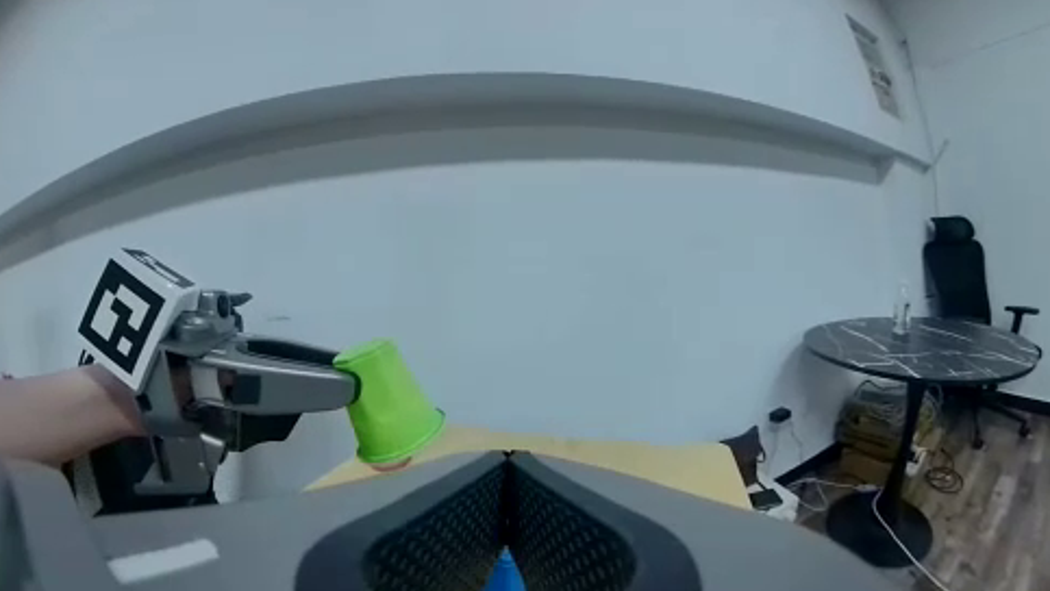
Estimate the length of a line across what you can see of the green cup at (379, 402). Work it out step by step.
Real size: about 5.7 cm
Opposite edges: (347, 411), (425, 391)
Size in pixels = sqrt((425 - 347)^2 + (411 - 391)^2) = 81 px
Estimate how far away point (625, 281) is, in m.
0.876
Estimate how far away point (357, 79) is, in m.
0.588
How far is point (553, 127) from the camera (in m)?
0.829
